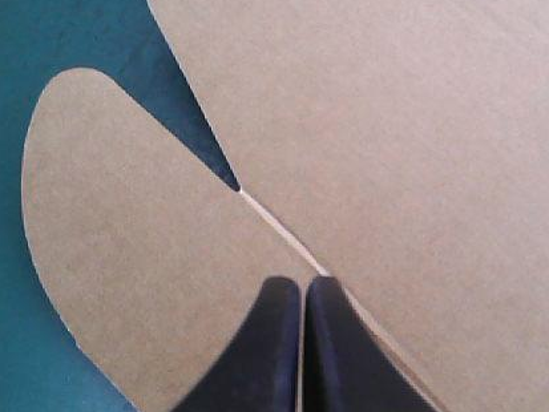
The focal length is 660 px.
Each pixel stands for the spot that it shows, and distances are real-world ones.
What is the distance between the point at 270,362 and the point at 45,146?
0.249 meters

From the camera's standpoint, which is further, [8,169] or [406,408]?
[8,169]

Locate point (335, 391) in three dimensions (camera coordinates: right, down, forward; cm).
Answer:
(0.8, 2.3, 8.4)

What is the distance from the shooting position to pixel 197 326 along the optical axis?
0.291 meters

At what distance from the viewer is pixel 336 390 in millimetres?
84

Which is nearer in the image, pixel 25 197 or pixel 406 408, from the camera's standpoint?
pixel 406 408

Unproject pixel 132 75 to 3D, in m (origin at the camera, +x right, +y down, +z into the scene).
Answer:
(-0.070, -0.065, 0.323)

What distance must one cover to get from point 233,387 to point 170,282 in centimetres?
21.8

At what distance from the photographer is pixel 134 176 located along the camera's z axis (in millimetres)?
303

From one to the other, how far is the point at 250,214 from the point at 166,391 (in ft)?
0.270

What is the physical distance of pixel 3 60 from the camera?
1.072 ft

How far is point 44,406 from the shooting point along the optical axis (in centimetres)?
29.8

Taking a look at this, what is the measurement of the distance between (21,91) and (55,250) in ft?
0.274

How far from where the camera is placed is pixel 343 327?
0.327ft

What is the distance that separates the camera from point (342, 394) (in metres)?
0.083

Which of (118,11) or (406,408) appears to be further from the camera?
(118,11)

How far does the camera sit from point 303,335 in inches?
4.16
